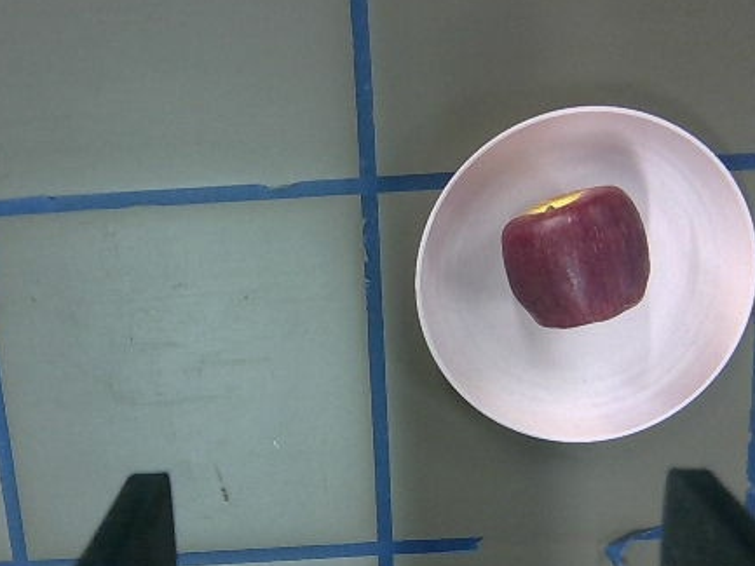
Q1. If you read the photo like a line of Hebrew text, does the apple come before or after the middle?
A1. Before.

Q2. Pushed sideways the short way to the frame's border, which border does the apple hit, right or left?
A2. Right.

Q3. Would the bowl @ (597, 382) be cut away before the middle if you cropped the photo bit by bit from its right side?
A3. Yes.

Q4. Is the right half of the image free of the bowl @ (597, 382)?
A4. No.

